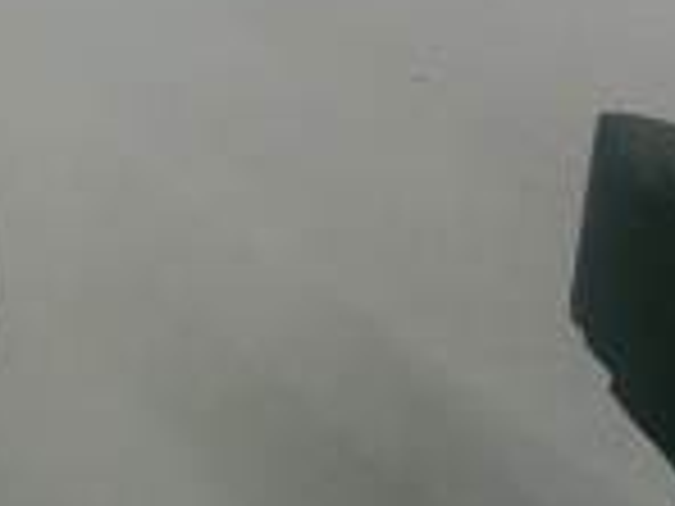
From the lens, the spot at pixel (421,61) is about 16.5 cm away.
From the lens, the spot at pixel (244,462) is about 13.0 cm away.
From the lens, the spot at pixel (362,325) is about 14.0 cm away.
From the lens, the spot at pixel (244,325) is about 13.9 cm away.
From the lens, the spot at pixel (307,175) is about 15.2 cm away.
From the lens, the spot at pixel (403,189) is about 15.2 cm away.
